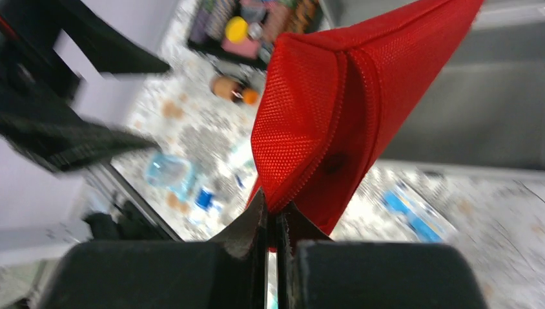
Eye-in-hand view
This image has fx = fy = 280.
<question>The point at 124,119 and the point at 478,278: which of them is farther from the lens?</question>
<answer>point at 124,119</answer>
<question>Need the closer of the point at 186,258 and the point at 88,56 to the camera.</question>
<answer>point at 186,258</answer>
<question>What's the depth to the point at 500,126 in millimeters? Roughly is fine. Leave out the unit.</question>
<answer>362</answer>
